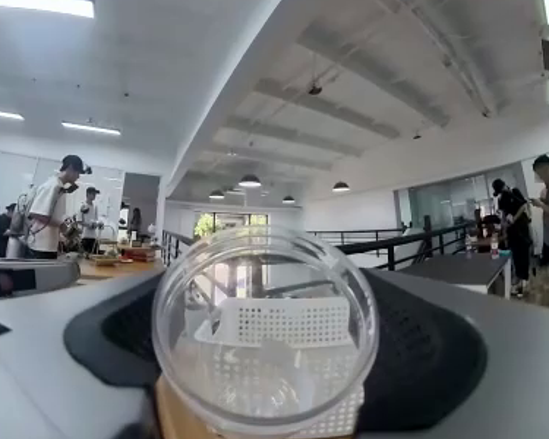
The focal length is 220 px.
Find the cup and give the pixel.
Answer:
[265,329]

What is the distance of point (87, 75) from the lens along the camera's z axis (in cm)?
273.4

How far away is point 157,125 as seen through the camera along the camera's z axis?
4.798m

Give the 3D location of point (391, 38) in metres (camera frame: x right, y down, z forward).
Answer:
(1.654, -2.345, 2.179)

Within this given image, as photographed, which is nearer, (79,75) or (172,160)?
(79,75)

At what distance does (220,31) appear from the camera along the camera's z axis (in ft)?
7.157

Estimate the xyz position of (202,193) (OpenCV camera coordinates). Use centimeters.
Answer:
(-244.1, -81.6, 736.0)

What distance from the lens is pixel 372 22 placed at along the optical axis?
6.360ft

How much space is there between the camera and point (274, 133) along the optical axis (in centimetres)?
514.5

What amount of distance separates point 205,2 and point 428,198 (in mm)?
6565

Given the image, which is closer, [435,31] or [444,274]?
[444,274]

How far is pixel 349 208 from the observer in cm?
688.3

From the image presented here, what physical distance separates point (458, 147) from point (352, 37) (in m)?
4.105

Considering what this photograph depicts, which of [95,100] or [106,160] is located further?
[106,160]

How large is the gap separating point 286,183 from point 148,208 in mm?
4822

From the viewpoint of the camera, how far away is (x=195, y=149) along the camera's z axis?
8.800 feet

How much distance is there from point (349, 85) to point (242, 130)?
8.529 ft

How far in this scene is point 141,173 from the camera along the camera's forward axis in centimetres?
483.0
